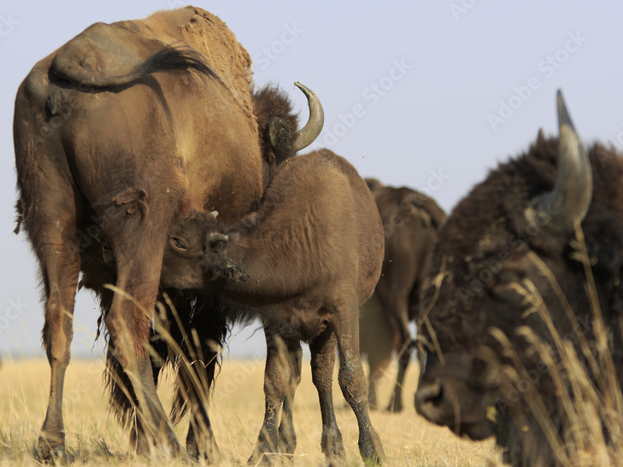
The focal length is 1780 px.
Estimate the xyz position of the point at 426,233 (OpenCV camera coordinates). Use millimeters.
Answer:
(1769, 0, 27588)

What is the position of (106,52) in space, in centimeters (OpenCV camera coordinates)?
(-149, -132, 1301)

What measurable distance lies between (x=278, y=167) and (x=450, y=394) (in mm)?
7041

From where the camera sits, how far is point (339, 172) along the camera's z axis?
15247 mm

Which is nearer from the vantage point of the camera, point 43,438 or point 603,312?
point 603,312

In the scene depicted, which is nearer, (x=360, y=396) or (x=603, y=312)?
(x=603, y=312)

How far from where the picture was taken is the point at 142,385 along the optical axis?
12.4 metres

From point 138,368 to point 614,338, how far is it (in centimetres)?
445

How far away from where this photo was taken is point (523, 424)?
8.95m

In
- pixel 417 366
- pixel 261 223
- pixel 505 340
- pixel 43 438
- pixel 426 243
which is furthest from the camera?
pixel 417 366

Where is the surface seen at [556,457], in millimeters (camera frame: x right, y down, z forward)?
(1201, 1097, 8742)

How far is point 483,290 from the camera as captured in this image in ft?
29.4

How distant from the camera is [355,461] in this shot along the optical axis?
12.5m

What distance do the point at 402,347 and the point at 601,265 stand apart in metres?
18.8

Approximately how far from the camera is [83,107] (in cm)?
1218

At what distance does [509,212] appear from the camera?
29.3 feet

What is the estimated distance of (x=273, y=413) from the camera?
13741 mm

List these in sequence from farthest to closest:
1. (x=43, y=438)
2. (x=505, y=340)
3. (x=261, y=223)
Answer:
1. (x=261, y=223)
2. (x=43, y=438)
3. (x=505, y=340)

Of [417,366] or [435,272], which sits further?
[417,366]

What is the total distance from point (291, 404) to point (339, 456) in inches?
37.2

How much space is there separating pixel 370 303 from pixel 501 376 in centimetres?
2148

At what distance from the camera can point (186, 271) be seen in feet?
43.7

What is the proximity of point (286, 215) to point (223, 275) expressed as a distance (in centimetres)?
98
